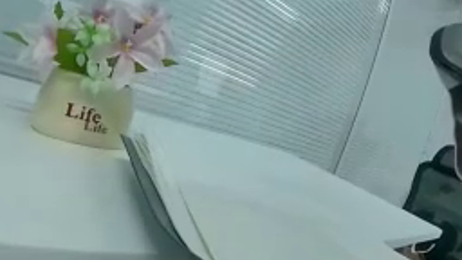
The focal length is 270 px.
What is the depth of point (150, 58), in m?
0.262
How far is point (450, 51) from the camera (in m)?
0.124
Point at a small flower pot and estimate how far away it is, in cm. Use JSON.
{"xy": [74, 114], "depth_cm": 28.2}
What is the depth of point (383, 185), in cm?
155.6
